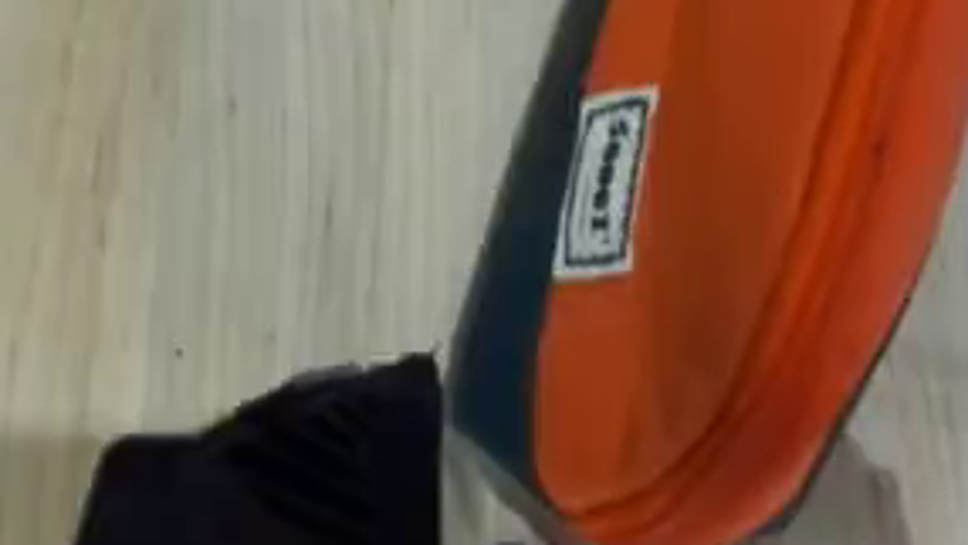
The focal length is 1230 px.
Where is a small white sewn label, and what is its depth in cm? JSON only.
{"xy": [597, 248], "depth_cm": 23.2}
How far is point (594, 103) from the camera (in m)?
0.24
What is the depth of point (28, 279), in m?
0.25
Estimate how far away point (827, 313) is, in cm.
19.1
